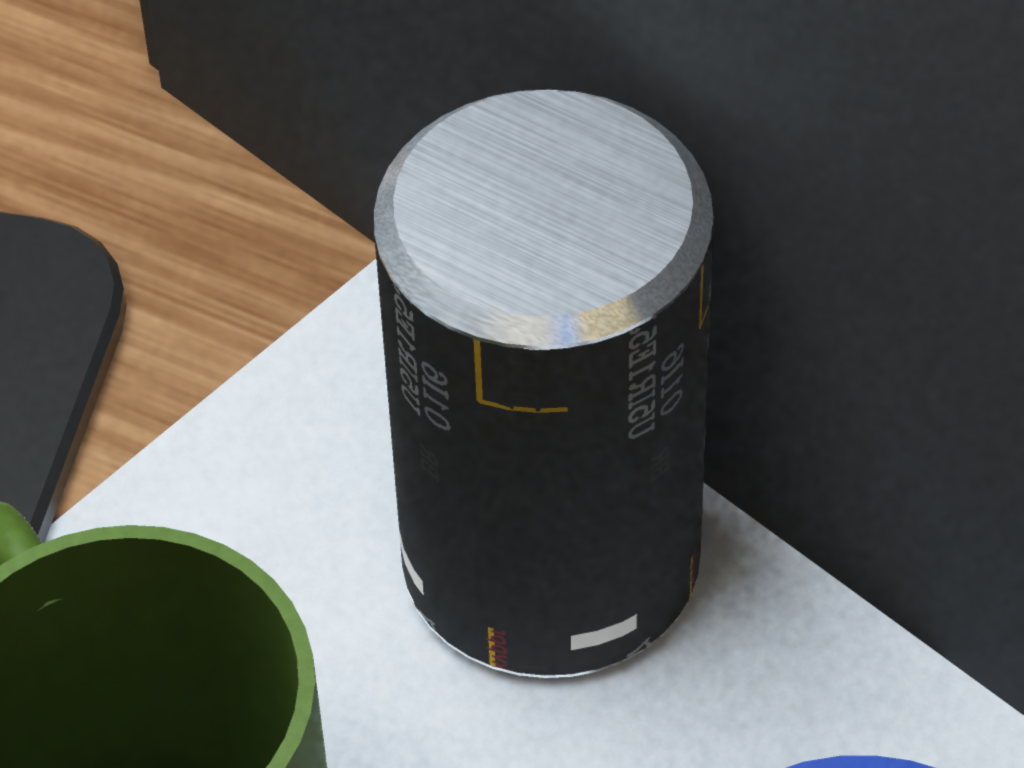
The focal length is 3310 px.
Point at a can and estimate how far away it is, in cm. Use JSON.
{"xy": [547, 376], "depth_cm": 63.0}
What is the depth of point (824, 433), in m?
0.698
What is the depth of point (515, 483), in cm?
65.8
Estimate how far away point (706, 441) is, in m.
0.737
